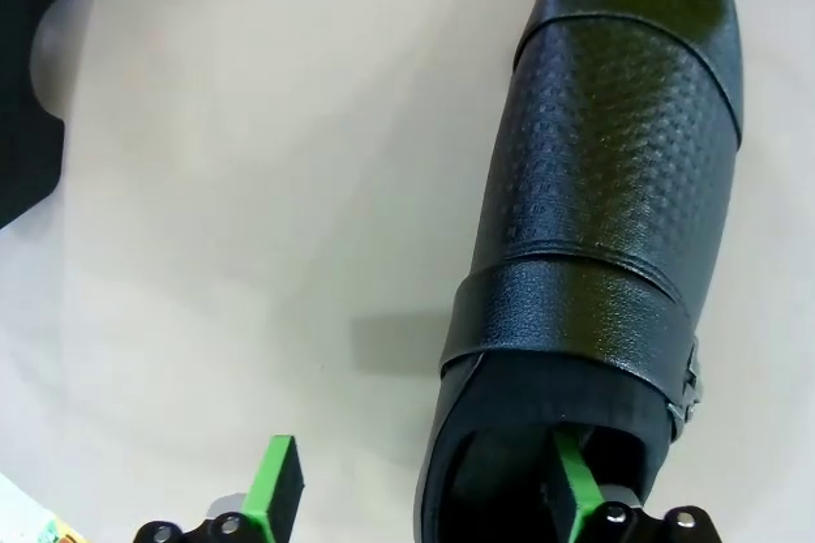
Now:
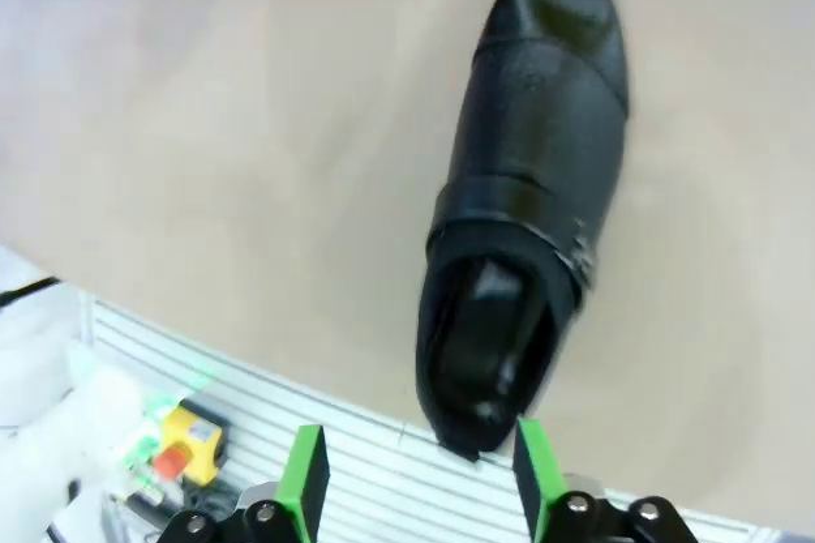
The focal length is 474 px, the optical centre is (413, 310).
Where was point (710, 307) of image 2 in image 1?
out of view
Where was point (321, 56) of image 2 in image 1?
[27, 348]
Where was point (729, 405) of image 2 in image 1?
out of view
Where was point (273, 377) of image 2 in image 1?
hidden
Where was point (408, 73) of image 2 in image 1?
[75, 378]
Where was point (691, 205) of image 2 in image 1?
[313, 513]
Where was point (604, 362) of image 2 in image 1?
out of view
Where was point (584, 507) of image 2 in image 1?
on the gripper
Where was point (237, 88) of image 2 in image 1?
out of view
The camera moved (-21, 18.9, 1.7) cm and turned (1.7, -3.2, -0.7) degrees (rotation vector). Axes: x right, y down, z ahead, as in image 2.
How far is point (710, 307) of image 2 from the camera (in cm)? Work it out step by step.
Match in image 1: out of view, so can't triangulate
Depth ~ 25.9 cm
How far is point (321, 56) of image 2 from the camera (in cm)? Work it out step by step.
Match in image 1: (27, 348)
Lens distortion: too large to triangulate
Depth ~ 26.0 cm
